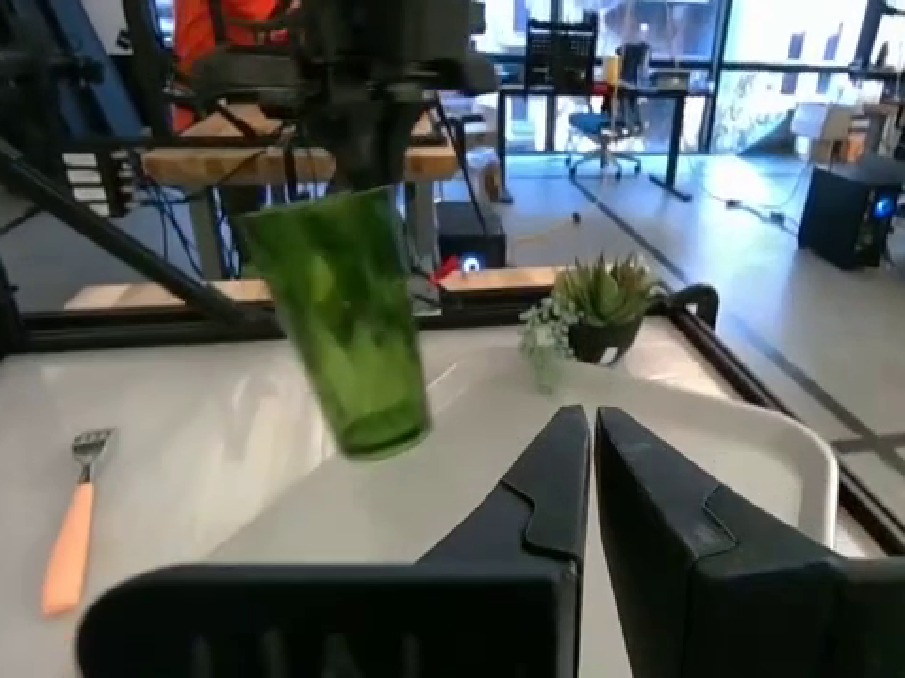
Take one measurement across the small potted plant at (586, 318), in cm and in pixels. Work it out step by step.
Actual span ≈ 15.2 cm
Endpoints: (535, 370), (642, 264)
Span in pixels = √((642 - 535)² + (370 - 264)²) = 151 px
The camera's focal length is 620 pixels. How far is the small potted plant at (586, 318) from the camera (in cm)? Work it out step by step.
Distance from the camera = focal length · actual span / span in pixels = 620 · 15.2 / 151 = 62.4 cm
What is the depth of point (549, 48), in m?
3.897
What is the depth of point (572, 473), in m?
0.078
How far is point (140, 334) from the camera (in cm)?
63.8
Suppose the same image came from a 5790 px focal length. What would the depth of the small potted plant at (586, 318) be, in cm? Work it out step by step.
Distance from the camera = focal length · actual span / span in pixels = 5790 · 15.2 / 151 = 582.8 cm
